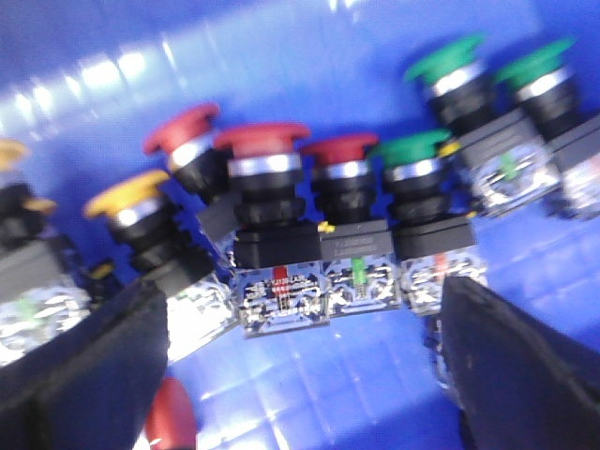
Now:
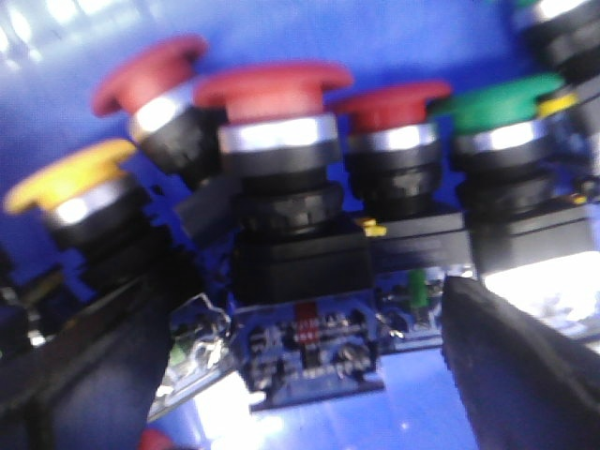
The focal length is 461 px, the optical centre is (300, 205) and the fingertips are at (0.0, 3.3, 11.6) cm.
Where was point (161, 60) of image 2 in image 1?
[191, 119]
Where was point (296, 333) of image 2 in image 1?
[274, 287]
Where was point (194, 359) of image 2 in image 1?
[206, 318]
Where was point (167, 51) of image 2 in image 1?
[195, 113]
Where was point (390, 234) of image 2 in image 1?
[339, 233]
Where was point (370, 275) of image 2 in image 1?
[322, 252]
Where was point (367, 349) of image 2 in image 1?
[318, 299]
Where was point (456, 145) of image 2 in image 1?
[385, 175]
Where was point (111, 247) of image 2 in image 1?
[151, 242]
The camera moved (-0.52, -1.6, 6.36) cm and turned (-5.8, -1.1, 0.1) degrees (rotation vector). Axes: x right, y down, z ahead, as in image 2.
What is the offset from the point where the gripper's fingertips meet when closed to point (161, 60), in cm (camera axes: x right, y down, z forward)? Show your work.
Same point in image 1: (191, 119)
Lens distortion: small
With the camera's turn undone = (191, 119) rotated by (5.8, 1.1, -0.1) degrees = (198, 70)
Parallax in x = 198 - 161 = 37 px
Pixels from centre = 198 - 300 = -102 px
Depth = (focal length × move right - pixels from centre × move ahead) / parallax = (461 × (-0.52) - (-102) × 6.36) / 37 = (-239.72 - (-648.72)) / 37 = 409 / 37 = 11.1 cm
Right of the camera = (x - centre x) × depth / focal length = (161 - 300) × 11.1 / 461 = -3.3 cm
Down from the camera = (y - centre y) × depth / focal length = (60 - 205) × 11.1 / 461 = -3.5 cm
Offset = (right, down, depth) - fingertips = (-3.3, -3.5, 11.1) - (0.0, 3.3, 11.6) = (-3.3, -6.8, -0.5) cm
Would the fingertips close on that exact spot? no
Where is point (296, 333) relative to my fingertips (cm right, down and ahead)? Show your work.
Same point in image 1: (274, 287)
Lens distortion: small
With the camera's turn undone = (274, 287) rotated by (5.8, 1.1, -0.1) degrees = (283, 240)
Parallax in y = 240 - 333 = -93 px
Pixels from centre = 240 - 205 = 35 px
Depth = (focal length × move down - pixels from centre × move ahead) / parallax = (461 × (-1.6) - 35 × 6.36) / (-93) = (-737.6 - 222.6) / (-93) = -960.2 / (-93) = 10.3 cm
Right of the camera = (x - centre x) × depth / focal length = (296 - 300) × 10.3 / 461 = -0.1 cm
Down from the camera = (y - centre y) × depth / focal length = (333 - 205) × 10.3 / 461 = 2.9 cm
Offset = (right, down, depth) - fingertips = (-0.1, 2.9, 10.3) - (0.0, 3.3, 11.6) = (-0.1, -0.4, -1.3) cm
Would the fingertips close on that exact spot? yes
